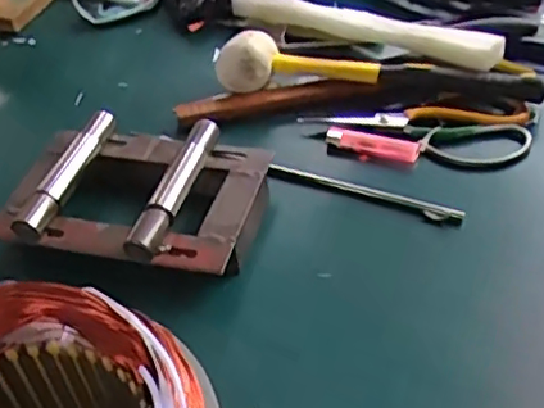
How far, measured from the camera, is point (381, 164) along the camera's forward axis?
1.969ft

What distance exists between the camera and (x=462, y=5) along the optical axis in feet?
2.483

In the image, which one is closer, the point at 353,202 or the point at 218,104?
the point at 353,202

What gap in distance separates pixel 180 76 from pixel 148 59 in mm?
38

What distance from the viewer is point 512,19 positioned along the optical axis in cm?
68.9

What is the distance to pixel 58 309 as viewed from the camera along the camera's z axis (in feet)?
0.945

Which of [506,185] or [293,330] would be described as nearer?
[293,330]

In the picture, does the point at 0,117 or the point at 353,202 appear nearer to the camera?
the point at 353,202

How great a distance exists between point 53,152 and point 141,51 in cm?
20.2

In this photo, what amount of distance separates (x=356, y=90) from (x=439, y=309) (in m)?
0.230

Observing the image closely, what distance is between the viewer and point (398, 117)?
24.63 inches

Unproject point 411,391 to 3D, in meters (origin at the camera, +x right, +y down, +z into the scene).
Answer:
(0.093, 0.126, 0.484)

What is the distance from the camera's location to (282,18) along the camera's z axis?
2.516 feet

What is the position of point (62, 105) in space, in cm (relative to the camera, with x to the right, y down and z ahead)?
(-20.9, -9.8, 71.7)

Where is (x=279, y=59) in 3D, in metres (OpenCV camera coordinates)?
(0.006, -0.133, 0.664)

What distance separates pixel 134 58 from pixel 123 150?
0.619 feet

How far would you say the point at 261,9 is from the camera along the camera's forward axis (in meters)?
0.777

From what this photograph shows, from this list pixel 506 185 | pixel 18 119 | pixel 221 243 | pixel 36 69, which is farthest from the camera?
pixel 36 69

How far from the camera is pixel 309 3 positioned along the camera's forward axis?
738mm

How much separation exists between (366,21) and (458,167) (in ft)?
0.641

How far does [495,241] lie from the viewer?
533 millimetres

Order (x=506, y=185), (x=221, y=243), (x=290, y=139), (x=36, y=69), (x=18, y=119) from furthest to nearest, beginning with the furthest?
1. (x=36, y=69)
2. (x=18, y=119)
3. (x=290, y=139)
4. (x=506, y=185)
5. (x=221, y=243)

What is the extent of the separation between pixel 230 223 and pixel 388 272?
12.0 cm
